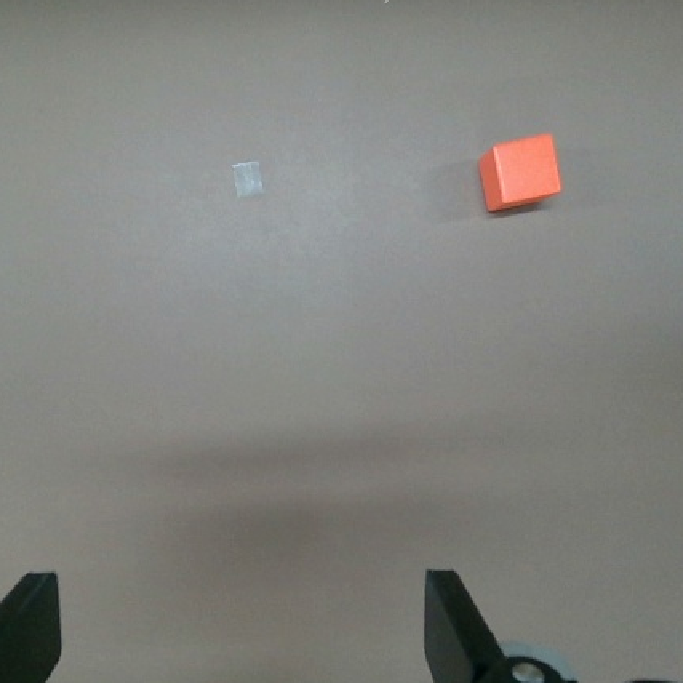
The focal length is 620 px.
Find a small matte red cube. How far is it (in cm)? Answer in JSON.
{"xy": [519, 167], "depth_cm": 51.2}
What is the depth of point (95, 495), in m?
0.593
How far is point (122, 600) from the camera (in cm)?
59.9
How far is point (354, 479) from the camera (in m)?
0.581
